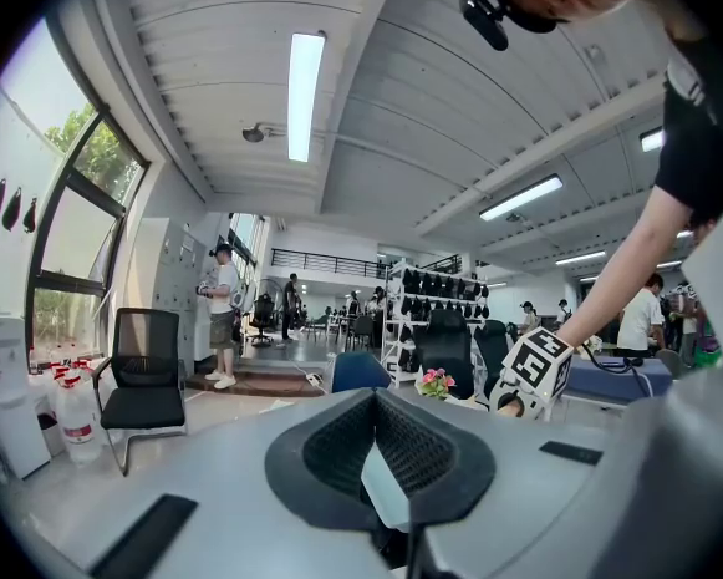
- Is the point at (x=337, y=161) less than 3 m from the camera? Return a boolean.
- True
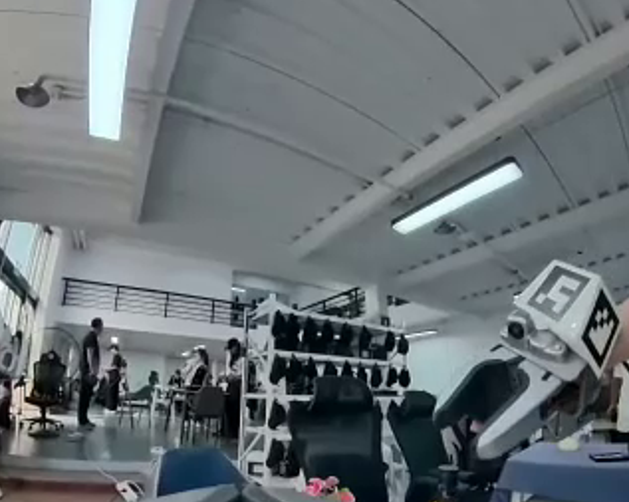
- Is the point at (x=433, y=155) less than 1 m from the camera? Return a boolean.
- False
